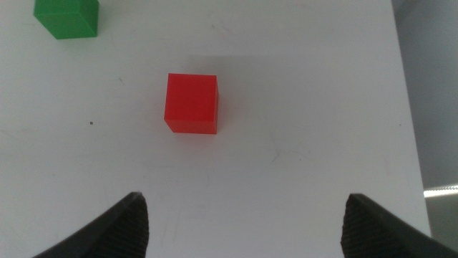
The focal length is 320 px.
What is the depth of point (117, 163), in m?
0.36
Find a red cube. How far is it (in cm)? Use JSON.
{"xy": [191, 99], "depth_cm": 32.4}
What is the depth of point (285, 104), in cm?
37.7
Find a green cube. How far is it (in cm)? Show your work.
Position in the image: (67, 16)
Opposite edges: (38, 19), (97, 19)
Size in the image = 97 − 38 = 59 px
True size ≈ 6.8 cm
Depth = focal length × true size / size in the image = 320 × 6.8 / 59 = 36.9 cm
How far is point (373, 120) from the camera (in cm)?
37.0
